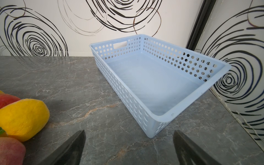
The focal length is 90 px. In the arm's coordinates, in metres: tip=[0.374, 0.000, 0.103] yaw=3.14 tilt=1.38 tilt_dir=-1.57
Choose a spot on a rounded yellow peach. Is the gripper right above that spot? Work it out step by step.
Rounded yellow peach: pixel (24, 118)
Going straight down, the gripper lands at: (131, 164)
Offset right in the image: about -0.172 m
Offset up in the image: about 0.039 m
Image right, in the arm's axes = (cos(yaw), sin(yaw)) = (cos(3.14), sin(3.14)) = (-1.000, 0.002)
Image up, in the arm's axes = (-sin(yaw), cos(yaw)) = (-0.002, -1.000)
Move = offset right * image right + offset up * image up = -0.172 * (-1.000, 0.002) + 0.039 * (-0.002, -1.000) = (0.172, -0.039) m
Goal = tip + move = (0.374, 0.000) + (0.172, -0.039) = (0.546, -0.039) m
Length of the move = sqrt(0.172^2 + (-0.039)^2) = 0.176 m
Lined up (within 0.02 m)? 0.176 >= 0.02, so no
